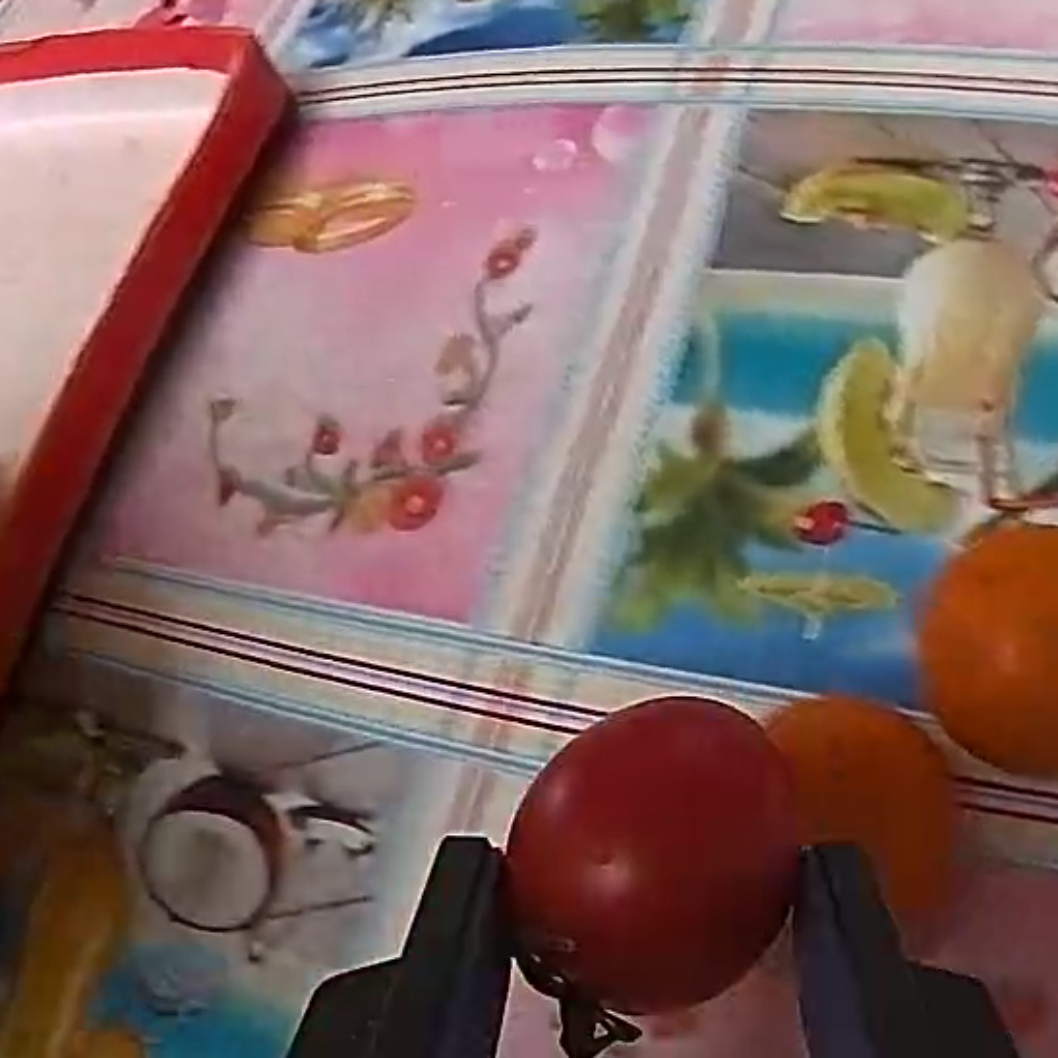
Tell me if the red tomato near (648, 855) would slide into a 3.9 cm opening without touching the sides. yes
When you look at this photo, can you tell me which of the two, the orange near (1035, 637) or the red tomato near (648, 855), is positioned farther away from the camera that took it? the orange
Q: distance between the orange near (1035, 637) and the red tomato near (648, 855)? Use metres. about 0.071 m
